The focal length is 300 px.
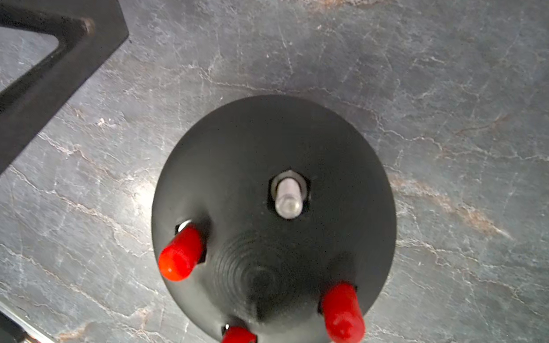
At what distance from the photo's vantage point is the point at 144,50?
202 mm

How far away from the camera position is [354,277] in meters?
0.111

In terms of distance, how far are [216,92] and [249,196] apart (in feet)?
0.398

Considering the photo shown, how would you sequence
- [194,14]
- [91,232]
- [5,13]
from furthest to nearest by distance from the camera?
[91,232] → [194,14] → [5,13]

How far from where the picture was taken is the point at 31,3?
9.5cm

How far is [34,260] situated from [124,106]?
0.154 m

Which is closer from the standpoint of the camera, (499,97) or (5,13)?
(5,13)

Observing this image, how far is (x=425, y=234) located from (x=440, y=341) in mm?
81

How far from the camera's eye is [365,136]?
8.36 inches

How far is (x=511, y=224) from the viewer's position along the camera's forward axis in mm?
221

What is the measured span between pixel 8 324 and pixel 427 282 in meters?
0.361

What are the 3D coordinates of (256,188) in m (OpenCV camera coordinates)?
(-0.007, 0.006, 0.105)

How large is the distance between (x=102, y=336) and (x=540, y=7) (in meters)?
0.376

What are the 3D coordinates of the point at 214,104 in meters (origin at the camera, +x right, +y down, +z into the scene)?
(-0.043, -0.043, 0.207)

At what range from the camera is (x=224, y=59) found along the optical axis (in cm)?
20.4

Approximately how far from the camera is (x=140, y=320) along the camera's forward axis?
0.236 meters

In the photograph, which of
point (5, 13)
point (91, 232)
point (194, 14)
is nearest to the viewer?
point (5, 13)

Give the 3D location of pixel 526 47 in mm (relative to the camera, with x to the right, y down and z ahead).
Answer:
(142, -65, 205)

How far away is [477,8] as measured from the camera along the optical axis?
0.660 ft

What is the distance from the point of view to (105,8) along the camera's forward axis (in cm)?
11.7

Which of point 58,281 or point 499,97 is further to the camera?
point 58,281

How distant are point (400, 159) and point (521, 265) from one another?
0.106 m

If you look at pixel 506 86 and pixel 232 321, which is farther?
pixel 506 86
